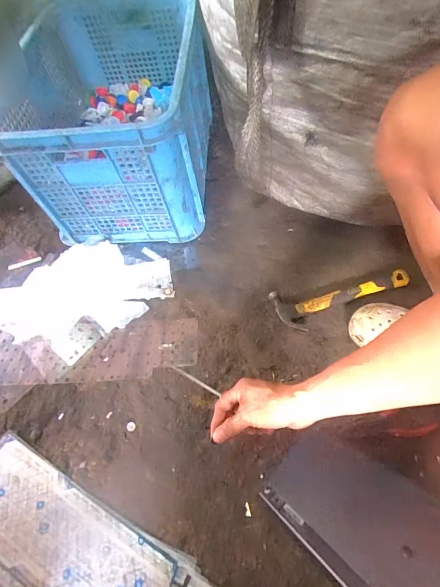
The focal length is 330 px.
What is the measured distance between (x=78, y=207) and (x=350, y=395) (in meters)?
0.590

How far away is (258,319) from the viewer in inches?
26.11

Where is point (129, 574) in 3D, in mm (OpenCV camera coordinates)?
(-124, 386, 484)

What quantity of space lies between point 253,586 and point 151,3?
100.0 centimetres

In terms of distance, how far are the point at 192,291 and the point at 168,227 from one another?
14.8 centimetres

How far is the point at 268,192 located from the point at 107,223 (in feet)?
1.172

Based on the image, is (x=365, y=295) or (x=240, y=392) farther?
(x=365, y=295)

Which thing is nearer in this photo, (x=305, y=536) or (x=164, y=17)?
(x=305, y=536)

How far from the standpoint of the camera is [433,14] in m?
0.332

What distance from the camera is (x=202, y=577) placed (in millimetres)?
477

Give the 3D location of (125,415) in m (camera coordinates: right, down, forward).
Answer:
(-0.163, 0.211, 0.597)

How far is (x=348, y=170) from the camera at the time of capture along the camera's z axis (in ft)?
1.848

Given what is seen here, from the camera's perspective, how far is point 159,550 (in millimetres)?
495

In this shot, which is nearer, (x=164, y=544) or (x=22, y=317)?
(x=164, y=544)

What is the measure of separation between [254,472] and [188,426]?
128 millimetres

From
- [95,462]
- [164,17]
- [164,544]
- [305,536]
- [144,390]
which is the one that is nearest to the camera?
[305,536]

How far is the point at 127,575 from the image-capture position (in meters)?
0.483

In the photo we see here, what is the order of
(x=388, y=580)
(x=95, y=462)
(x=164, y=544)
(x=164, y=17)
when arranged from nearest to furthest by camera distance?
(x=388, y=580)
(x=164, y=544)
(x=95, y=462)
(x=164, y=17)

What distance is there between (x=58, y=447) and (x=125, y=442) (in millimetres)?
109

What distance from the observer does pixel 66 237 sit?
76.3 centimetres

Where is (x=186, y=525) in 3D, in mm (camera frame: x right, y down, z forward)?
(-49, 338, 509)

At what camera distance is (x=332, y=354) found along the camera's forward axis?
0.610 m

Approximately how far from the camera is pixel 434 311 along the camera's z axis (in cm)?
30.6
